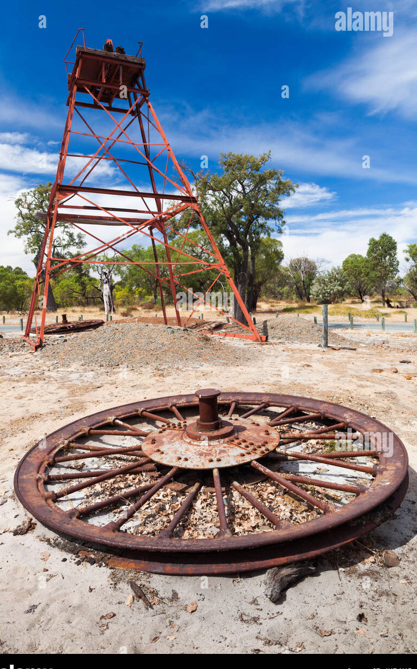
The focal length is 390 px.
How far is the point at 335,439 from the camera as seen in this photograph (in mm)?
4273

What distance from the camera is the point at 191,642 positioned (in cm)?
209

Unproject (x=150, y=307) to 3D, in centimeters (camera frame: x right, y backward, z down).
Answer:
(-533, -3513, -248)

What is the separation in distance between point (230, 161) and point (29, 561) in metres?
23.8

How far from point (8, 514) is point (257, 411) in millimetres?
2952

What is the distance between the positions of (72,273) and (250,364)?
1386 inches

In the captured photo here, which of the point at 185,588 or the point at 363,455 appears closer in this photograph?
the point at 185,588

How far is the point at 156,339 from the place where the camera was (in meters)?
11.6

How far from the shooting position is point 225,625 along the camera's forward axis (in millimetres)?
2203

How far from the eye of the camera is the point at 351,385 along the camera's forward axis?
7.48 meters

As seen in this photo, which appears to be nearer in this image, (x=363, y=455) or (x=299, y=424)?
(x=363, y=455)

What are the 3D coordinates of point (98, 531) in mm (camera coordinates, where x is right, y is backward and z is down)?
(-776, -2733, 1389)

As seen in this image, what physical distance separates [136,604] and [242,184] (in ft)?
78.1

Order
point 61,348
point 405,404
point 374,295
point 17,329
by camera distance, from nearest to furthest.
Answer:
point 405,404, point 61,348, point 17,329, point 374,295

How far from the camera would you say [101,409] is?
6.26m

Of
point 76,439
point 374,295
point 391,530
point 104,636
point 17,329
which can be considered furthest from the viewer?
point 374,295

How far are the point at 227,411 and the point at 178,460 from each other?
2482 mm

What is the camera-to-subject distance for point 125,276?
44205 millimetres

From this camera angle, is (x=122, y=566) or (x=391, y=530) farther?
(x=391, y=530)

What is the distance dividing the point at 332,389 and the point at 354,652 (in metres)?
5.40

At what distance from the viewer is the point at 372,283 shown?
4223 cm

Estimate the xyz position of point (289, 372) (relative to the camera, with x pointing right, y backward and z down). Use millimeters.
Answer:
(1850, -8863, 872)

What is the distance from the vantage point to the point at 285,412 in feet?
16.0
